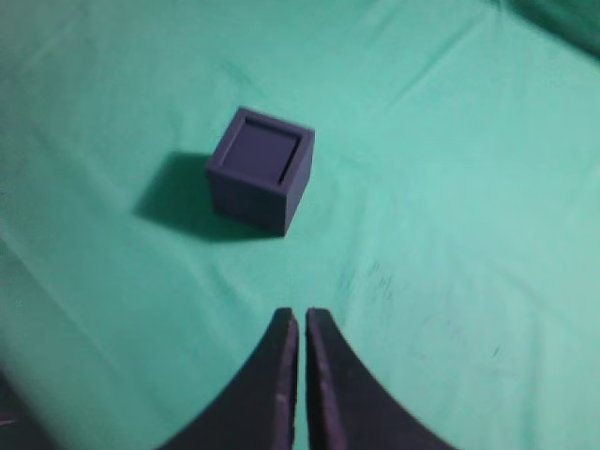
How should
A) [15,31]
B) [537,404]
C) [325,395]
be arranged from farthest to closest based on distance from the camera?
[15,31], [537,404], [325,395]

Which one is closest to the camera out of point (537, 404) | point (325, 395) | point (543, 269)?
point (325, 395)

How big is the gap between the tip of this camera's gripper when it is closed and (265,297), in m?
0.32

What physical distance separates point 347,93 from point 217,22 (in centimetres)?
21.5

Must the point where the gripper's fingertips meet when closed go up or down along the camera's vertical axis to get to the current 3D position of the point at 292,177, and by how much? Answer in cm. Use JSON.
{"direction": "up", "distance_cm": 5.3}

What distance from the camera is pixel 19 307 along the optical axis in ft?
1.36

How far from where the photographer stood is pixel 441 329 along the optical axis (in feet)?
1.44

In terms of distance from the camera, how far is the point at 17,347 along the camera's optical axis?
0.40 metres

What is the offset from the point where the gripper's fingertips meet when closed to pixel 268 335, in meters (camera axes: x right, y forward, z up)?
(-0.006, -0.025, -0.001)

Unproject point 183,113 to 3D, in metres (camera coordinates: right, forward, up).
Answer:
(-0.141, 0.549, 0.112)

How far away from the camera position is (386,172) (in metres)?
0.52

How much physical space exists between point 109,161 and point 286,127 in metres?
0.21

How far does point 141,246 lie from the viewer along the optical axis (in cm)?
45.4

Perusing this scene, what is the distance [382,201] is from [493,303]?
15.1 cm

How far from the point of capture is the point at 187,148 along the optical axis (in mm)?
521

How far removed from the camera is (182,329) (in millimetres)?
414

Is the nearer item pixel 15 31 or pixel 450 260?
pixel 450 260

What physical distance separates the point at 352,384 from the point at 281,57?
58.0 centimetres

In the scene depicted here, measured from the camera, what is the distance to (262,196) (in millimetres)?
414

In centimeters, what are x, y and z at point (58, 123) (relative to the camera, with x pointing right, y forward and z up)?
(-27.8, 52.9, 9.7)

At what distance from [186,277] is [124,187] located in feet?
0.42

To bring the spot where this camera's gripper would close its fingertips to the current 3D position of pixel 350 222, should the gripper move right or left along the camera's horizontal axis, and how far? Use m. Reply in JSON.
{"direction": "right", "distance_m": 0.052}

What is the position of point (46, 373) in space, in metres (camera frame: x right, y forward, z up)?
(-0.214, 0.387, -0.138)

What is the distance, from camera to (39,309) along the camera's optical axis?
16.27 inches

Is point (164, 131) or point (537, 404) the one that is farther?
point (164, 131)

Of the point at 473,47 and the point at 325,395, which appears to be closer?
the point at 325,395

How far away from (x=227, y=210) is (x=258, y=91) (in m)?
0.19
